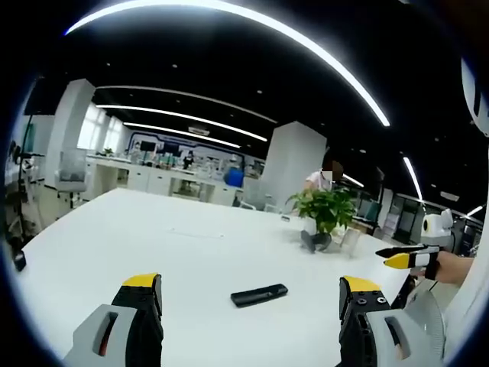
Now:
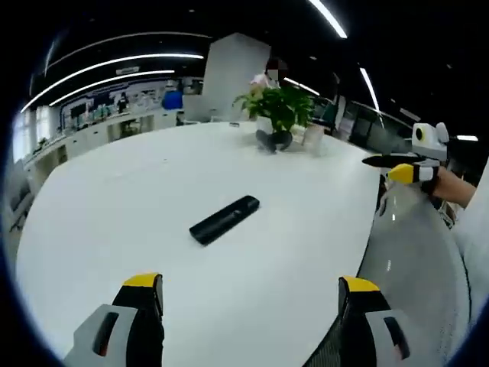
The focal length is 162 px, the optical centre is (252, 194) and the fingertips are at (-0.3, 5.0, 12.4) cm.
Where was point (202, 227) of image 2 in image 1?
[241, 295]
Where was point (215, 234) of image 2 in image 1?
[249, 303]
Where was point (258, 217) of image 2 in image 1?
[284, 301]
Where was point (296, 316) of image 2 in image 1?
out of view
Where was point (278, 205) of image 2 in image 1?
[303, 296]
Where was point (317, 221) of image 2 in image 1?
[330, 313]
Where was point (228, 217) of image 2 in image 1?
[262, 294]
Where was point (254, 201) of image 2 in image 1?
[284, 289]
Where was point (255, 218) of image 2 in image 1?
[282, 301]
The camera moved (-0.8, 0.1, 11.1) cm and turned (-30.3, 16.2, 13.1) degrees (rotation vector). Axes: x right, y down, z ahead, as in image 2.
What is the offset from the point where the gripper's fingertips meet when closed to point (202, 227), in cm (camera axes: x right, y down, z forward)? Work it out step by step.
Match in image 1: (241, 295)
Lens distortion: too large to triangulate
Depth by eye ≈ 26.3 cm
Right of the camera ≈ -8.5 cm
Down from the camera ≈ 5.5 cm
Offset = (right, down, depth) - fingertips = (-8.5, 5.5, 26.3) - (-0.3, 5.0, 12.4) = (-8.2, 0.5, 13.9) cm
Would the fingertips close on that exact spot? no
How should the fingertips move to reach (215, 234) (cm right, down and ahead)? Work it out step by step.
Match in image 1: (249, 303)
Lens distortion: too large to triangulate
Depth by eye ≈ 26.5 cm
Right of the camera ≈ -6.3 cm
Down from the camera ≈ 6.7 cm
Offset = (right, down, depth) - fingertips = (-6.3, 6.7, 26.5) - (-0.3, 5.0, 12.4) = (-6.0, 1.7, 14.1) cm
Would the fingertips close on that exact spot? no
